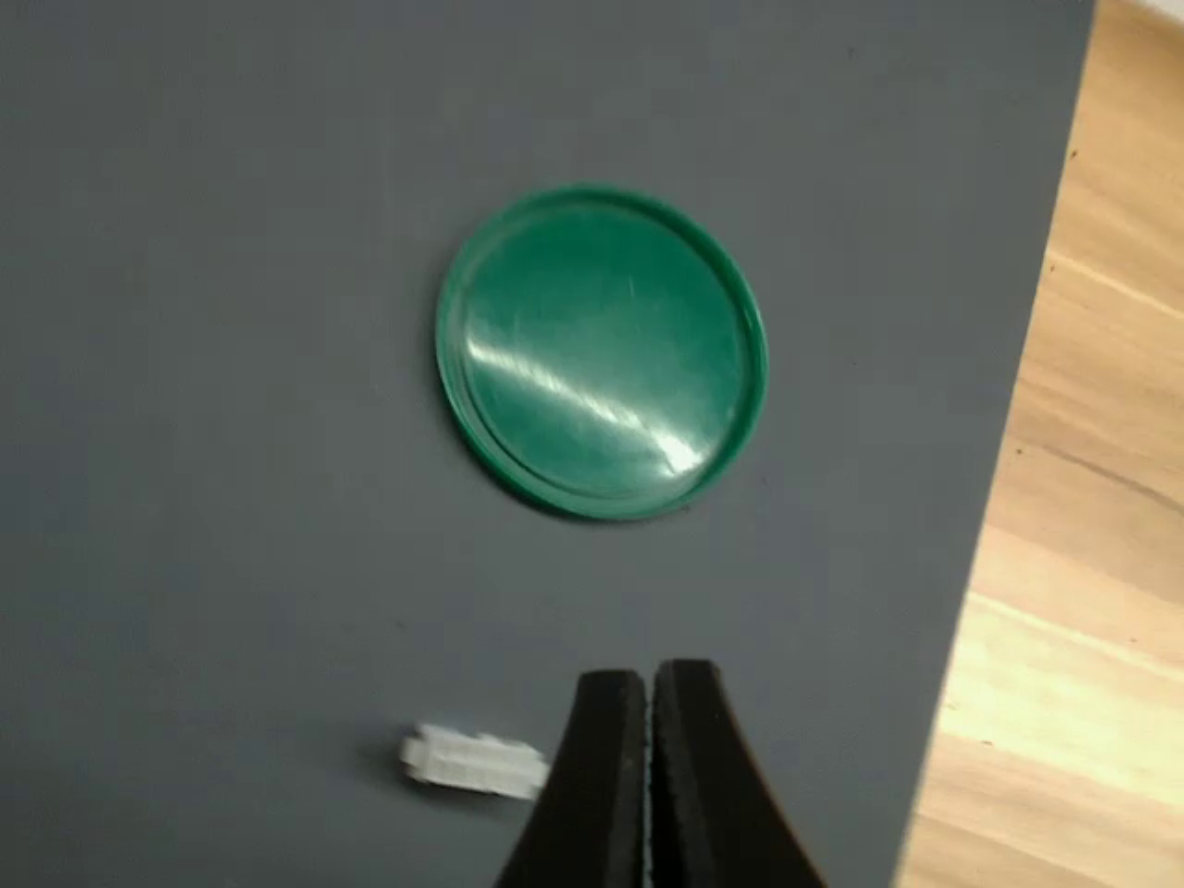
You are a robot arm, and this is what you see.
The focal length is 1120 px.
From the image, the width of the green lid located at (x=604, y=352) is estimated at 87 millimeters.
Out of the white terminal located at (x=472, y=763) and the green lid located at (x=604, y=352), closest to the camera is the white terminal.
